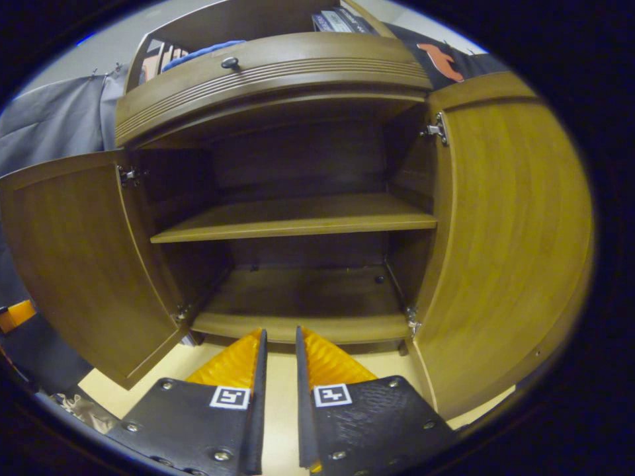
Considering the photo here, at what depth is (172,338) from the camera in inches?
12.88

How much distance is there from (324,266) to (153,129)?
2.119ft

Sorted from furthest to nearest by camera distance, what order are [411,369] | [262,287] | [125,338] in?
[262,287] → [411,369] → [125,338]

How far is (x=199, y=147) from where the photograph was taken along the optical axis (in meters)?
0.444

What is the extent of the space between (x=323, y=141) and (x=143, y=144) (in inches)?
15.76

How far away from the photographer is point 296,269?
699 mm

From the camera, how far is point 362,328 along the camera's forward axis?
429 mm

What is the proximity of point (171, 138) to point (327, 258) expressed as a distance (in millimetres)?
587

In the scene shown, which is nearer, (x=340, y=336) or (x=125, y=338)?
(x=125, y=338)

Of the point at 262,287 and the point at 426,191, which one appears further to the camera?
the point at 262,287

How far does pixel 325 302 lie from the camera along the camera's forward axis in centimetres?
53.2

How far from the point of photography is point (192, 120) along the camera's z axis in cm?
21.8

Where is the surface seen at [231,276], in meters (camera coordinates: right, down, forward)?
(-0.283, 0.145, 0.654)

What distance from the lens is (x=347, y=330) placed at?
1.386 feet

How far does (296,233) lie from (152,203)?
28.9cm

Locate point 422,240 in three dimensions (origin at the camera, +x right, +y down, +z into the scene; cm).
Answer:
(19.9, 0.5, 36.4)

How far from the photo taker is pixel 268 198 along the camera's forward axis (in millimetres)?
538
